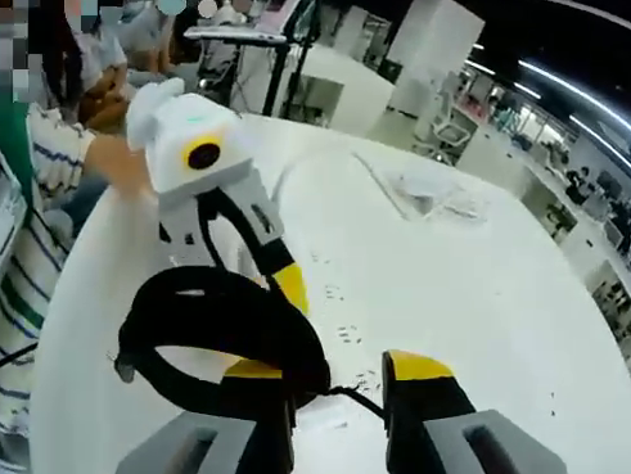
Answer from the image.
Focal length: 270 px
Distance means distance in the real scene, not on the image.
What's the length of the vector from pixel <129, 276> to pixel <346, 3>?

approx. 5.66 m

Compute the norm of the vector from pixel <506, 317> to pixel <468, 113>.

approx. 3.33 m

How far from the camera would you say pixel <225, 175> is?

approx. 0.18 m

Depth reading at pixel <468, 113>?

approx. 2.75 m

